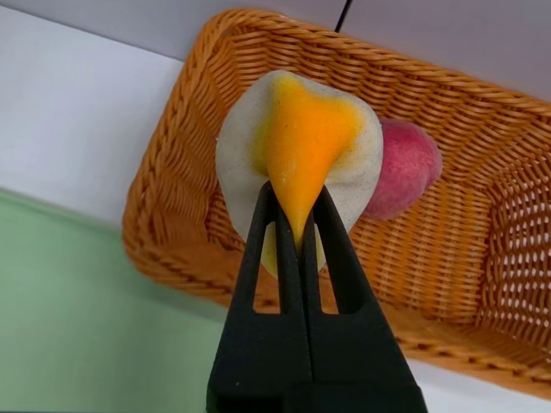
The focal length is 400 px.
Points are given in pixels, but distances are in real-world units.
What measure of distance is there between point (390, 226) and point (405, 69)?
120mm

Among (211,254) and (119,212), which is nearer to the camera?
(211,254)

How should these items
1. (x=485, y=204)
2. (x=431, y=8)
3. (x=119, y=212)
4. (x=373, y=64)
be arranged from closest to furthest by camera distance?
(x=431, y=8) < (x=373, y=64) < (x=119, y=212) < (x=485, y=204)

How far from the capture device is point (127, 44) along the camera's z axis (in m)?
0.358

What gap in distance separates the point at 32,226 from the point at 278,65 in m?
0.221

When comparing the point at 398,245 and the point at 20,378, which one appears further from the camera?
the point at 398,245

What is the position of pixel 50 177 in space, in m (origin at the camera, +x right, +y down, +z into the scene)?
(-0.179, -0.023, 0.307)

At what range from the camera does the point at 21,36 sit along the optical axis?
0.345 metres

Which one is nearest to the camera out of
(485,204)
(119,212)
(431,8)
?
(431,8)

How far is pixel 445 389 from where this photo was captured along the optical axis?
30.5 cm

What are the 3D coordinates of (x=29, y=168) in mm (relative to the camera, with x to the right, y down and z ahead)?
(-196, -30, 306)

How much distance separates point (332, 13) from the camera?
275 millimetres

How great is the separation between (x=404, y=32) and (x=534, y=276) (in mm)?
193

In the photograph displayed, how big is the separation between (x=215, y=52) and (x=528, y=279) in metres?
0.272

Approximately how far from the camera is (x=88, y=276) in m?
0.287

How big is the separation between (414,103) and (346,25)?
7.5 centimetres

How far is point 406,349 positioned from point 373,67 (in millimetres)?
189

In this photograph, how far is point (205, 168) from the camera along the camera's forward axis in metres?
0.297

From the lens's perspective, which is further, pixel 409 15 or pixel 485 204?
pixel 485 204

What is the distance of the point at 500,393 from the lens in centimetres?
31.0

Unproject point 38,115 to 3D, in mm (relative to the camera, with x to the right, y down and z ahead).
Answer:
(-199, -77, 323)

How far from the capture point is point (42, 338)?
0.269m

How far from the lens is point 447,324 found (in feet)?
0.983
